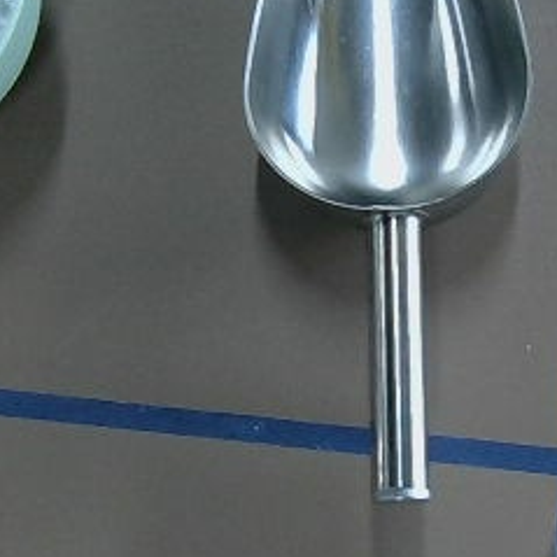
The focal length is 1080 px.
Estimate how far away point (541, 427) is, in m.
0.394
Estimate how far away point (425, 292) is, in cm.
39.9
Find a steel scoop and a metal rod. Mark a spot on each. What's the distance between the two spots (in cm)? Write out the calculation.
Steel scoop: at (385, 85), depth ≈ 38.0 cm
Metal rod: at (399, 464), depth ≈ 33.9 cm
Offset in the image plane ≈ 13.2 cm
Depth offset = 38.0 - 33.9 = 4.1 cm
Distance = √(offset in the image plane² + depth offset²) = √(13.2² + 4.1²) = 13.8 cm
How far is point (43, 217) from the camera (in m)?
0.404
